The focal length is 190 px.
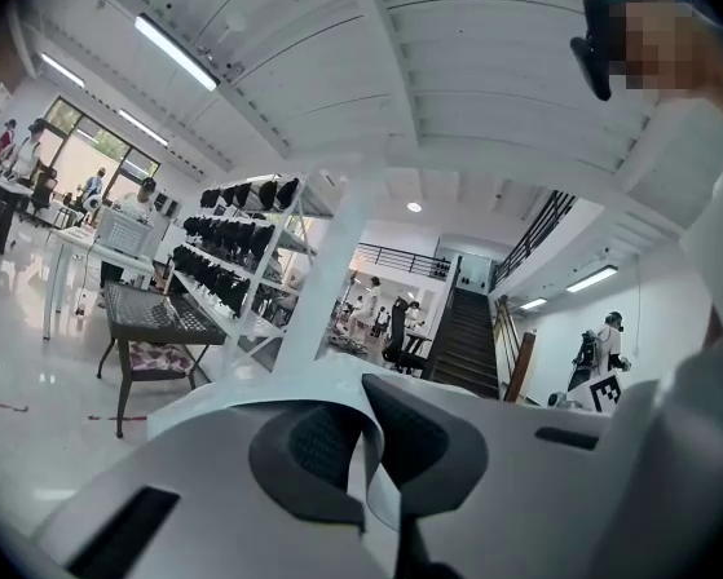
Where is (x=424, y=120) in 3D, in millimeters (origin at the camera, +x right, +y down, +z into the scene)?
(611, -1606, 1445)

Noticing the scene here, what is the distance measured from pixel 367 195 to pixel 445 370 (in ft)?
10.156

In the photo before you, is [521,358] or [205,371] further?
[521,358]

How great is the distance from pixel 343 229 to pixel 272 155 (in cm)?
239.6

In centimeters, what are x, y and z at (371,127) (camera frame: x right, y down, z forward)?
(11.6, -176.3, 173.2)

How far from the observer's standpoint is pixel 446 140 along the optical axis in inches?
60.28

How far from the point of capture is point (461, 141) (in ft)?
4.850

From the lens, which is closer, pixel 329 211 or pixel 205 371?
pixel 205 371

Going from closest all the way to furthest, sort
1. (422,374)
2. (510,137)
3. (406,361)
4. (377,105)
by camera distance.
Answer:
(510,137) → (377,105) → (406,361) → (422,374)

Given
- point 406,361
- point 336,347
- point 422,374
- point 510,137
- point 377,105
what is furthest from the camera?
point 336,347

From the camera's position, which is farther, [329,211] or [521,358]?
[521,358]

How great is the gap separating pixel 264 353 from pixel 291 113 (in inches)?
114.02

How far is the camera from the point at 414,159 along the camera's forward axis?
5.543ft

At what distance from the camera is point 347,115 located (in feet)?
5.408

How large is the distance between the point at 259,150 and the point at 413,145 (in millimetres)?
2590

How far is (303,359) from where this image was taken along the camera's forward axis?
1605mm

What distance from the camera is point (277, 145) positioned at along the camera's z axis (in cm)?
225.7

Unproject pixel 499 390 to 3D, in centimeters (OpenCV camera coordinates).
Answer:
(231.6, 173.1, 269.4)

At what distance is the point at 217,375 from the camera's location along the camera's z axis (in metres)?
1.324

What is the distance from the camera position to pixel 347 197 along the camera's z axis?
1716 mm

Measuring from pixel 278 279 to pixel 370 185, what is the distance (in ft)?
4.448

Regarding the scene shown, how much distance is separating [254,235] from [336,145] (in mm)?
1704

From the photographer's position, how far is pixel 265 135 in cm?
204.3
